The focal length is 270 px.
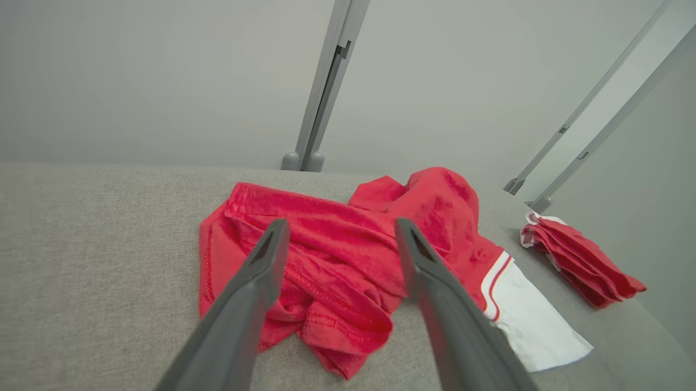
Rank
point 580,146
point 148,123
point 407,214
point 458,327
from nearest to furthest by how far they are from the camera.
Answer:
1. point 458,327
2. point 407,214
3. point 148,123
4. point 580,146

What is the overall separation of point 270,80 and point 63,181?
1.217 feet

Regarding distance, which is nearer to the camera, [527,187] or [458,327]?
[458,327]

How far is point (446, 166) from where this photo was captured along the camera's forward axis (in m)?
0.913

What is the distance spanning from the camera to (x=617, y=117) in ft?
2.777

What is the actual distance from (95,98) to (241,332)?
545 mm

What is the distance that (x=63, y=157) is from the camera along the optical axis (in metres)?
0.437

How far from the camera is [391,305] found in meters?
0.199

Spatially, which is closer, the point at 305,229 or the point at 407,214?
the point at 305,229

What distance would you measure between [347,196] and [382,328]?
20.2 cm

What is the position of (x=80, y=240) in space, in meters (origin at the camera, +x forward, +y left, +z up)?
(0.182, 0.191, -0.024)

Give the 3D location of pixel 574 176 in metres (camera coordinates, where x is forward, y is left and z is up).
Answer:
(0.955, -0.835, 0.114)

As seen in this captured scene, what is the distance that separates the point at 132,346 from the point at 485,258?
326 mm

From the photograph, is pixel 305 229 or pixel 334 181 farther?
pixel 334 181

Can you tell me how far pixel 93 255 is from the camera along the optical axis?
6.95 inches

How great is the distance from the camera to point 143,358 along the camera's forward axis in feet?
0.467

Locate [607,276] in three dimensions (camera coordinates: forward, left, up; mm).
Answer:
(322, -327, -87)

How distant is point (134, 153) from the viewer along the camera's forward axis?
0.484m

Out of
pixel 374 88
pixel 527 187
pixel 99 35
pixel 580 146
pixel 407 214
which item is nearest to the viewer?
pixel 407 214

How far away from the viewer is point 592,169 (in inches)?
35.46

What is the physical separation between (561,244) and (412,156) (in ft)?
1.702

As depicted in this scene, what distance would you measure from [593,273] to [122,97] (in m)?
0.738

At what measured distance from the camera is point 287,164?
64.2cm
